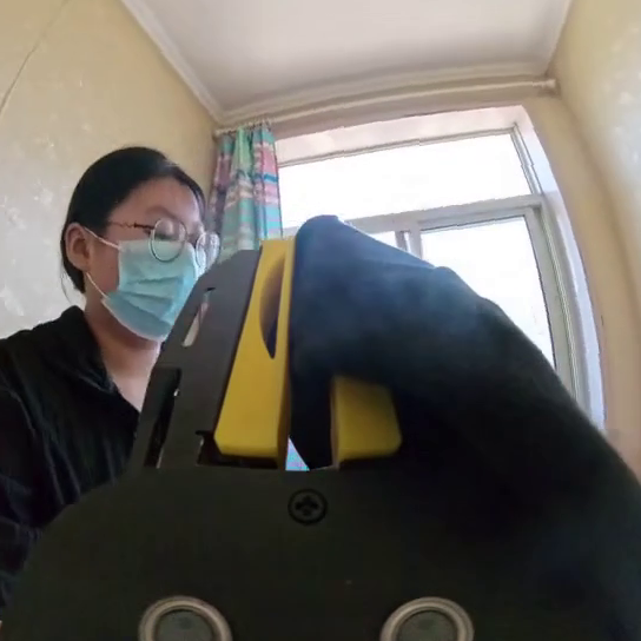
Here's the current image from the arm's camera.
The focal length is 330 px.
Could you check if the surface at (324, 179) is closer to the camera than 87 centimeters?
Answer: No
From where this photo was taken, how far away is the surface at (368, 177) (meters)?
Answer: 1.824 meters
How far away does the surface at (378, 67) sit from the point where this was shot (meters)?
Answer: 1.462 meters
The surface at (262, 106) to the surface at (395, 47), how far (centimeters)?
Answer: 85.8 centimeters
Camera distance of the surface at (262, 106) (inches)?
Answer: 64.7 inches
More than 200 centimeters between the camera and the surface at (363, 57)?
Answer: No
